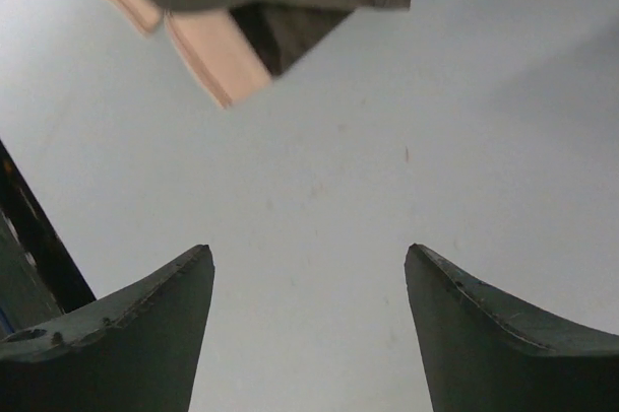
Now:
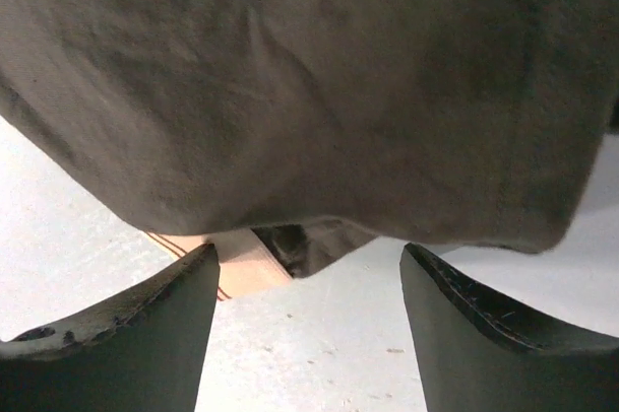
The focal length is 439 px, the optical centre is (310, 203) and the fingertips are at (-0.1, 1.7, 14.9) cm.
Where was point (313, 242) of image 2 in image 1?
[280, 43]
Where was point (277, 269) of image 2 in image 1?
[259, 66]
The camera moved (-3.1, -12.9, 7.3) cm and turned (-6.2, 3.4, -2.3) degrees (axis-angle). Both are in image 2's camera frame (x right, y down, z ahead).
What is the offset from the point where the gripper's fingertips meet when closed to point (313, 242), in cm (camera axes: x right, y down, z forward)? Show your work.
Same point in image 1: (280, 43)
Lens distortion: small
Corrected for the turn = (280, 43) rotated by (6.2, -3.4, 2.3) degrees = (259, -16)
Shift in y = -16 − 242 = -258 px
Pixels from centre = -16 − 203 = -219 px
Depth = (focal length × move down − pixels from centre × move ahead) ÷ shift = (439 × (-12.9) − (-219) × 7.3) ÷ (-258) = (-5663.1 − (-1598.7)) ÷ (-258) = -4064.4 ÷ (-258) = 15.8 cm
Right of the camera = (x − centre x) × depth ÷ focal length = (313 − 310) × 15.8 ÷ 439 = 0.1 cm
Down from the camera = (y − centre y) × depth ÷ focal length = (242 − 203) × 15.8 ÷ 439 = 1.4 cm
From the fingertips = (right, down, depth) − fingertips = (0.1, 1.4, 15.8) − (-0.1, 1.7, 14.9) = (0.2, -0.3, 0.9) cm
Is that point where the fingertips would close? maybe
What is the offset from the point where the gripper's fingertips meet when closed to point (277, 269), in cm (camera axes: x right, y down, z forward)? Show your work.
Same point in image 1: (259, 66)
Lens distortion: small
Corrected for the turn = (259, 66) rotated by (6.2, -3.4, 2.3) degrees = (236, 8)
Shift in y = 8 − 269 = -261 px
Pixels from centre = 8 − 203 = -195 px
Depth = (focal length × move down − pixels from centre × move ahead) ÷ shift = (439 × (-12.9) − (-195) × 7.3) ÷ (-261) = (-5663.1 − (-1423.5)) ÷ (-261) = -4239.6 ÷ (-261) = 16.2 cm
Right of the camera = (x − centre x) × depth ÷ focal length = (277 − 310) × 16.2 ÷ 439 = -1.2 cm
Down from the camera = (y − centre y) × depth ÷ focal length = (269 − 203) × 16.2 ÷ 439 = 2.4 cm
From the fingertips = (right, down, depth) − fingertips = (-1.2, 2.4, 16.2) − (-0.1, 1.7, 14.9) = (-1.1, 0.7, 1.3) cm
Is that point where the fingertips would close? maybe
